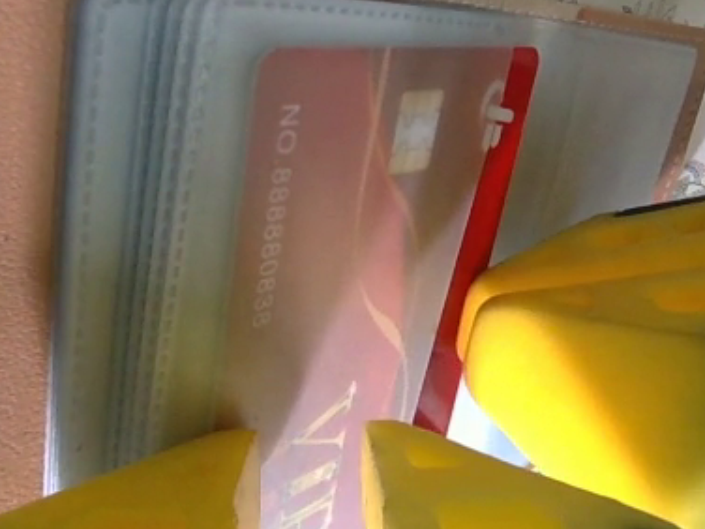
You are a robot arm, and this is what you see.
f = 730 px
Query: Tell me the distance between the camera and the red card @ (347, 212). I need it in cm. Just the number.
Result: 9.1
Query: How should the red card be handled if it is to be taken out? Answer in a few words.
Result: slide it out gently without bending
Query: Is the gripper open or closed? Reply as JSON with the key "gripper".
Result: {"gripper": "open"}
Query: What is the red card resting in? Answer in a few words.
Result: a clear plastic sleeve
